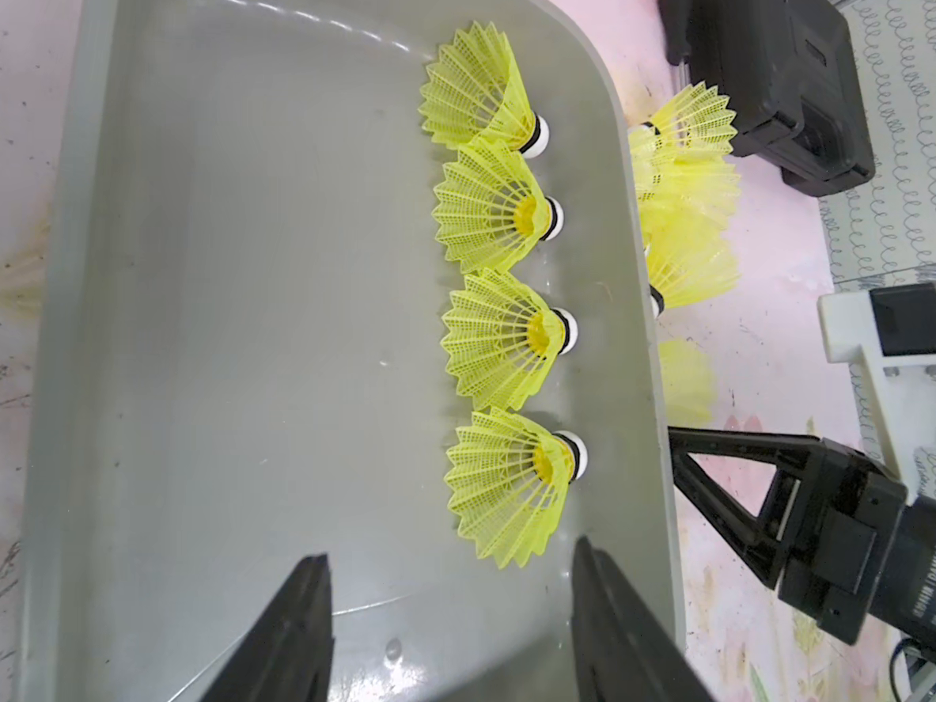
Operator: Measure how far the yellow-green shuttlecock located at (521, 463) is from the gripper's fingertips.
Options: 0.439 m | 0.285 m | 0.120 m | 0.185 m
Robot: 0.185 m
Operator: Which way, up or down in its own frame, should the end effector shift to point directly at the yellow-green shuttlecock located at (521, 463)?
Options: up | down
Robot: down
